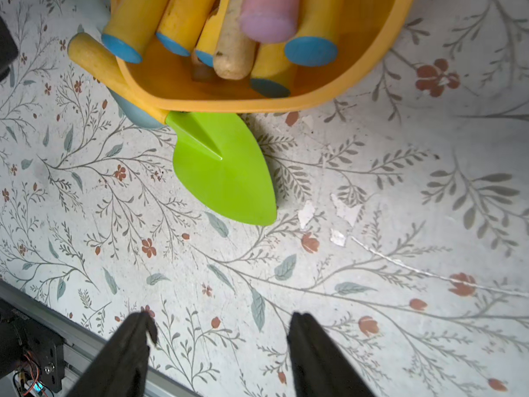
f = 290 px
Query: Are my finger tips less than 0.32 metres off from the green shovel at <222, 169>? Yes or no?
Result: yes
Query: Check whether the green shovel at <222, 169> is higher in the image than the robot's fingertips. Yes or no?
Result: yes
